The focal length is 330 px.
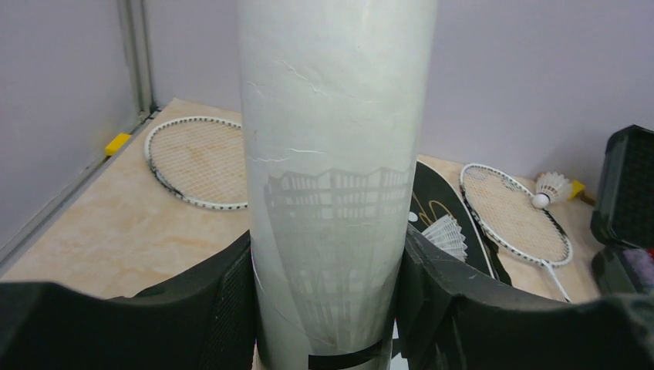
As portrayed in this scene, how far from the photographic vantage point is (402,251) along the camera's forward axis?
10.4 cm

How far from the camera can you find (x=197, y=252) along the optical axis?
1.274ft

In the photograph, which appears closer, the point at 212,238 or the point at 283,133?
the point at 283,133

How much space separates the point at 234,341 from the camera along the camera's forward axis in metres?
0.090

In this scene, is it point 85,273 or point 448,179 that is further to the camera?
point 448,179

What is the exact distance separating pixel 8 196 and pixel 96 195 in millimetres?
87

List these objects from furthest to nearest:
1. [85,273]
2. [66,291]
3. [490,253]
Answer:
[490,253]
[85,273]
[66,291]

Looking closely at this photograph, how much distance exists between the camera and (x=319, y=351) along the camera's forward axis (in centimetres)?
10.1

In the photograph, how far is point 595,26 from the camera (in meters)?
0.529

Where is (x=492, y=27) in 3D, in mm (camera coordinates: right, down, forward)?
(260, -256, 536)

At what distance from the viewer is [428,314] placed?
0.083 metres

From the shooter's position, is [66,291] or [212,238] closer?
[66,291]

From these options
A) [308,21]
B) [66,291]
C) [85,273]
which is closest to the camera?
[66,291]

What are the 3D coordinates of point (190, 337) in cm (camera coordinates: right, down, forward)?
(-2.8, 3.0, 6.6)

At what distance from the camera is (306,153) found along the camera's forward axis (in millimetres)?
82

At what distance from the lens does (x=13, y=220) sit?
15.78 inches

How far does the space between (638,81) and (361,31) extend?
74.9 cm

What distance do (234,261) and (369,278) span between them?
0.038m

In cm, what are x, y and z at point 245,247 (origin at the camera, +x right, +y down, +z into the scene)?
(-2.7, 1.9, 10.3)

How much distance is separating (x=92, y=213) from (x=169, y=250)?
10.7 centimetres

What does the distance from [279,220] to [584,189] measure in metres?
0.826

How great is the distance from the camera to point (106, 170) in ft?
1.484
